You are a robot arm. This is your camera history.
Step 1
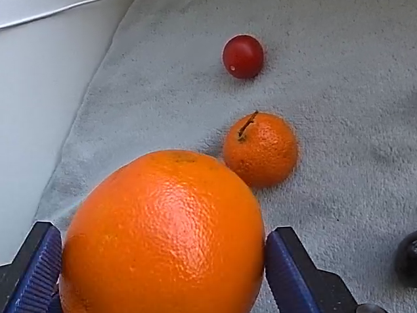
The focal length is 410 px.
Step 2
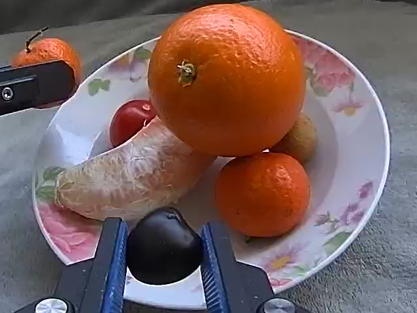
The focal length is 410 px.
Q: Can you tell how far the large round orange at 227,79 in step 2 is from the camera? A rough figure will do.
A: 139mm
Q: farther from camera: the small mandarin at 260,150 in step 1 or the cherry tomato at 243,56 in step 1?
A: The cherry tomato
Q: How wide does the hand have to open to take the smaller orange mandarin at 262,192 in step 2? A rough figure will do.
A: 41mm
